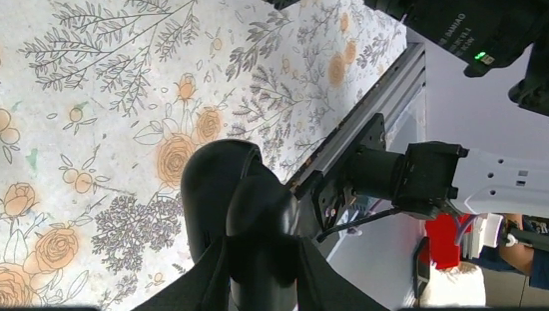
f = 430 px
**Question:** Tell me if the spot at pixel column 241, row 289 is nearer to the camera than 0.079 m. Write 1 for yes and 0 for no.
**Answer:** 0

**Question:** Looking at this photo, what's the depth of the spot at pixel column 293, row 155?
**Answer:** Approx. 0.463 m

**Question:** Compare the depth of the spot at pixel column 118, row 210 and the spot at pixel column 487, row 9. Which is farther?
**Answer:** The spot at pixel column 118, row 210

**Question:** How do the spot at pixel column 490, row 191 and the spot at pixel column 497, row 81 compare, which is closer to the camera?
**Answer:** The spot at pixel column 490, row 191

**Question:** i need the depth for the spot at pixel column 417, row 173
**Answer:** Approx. 0.498 m

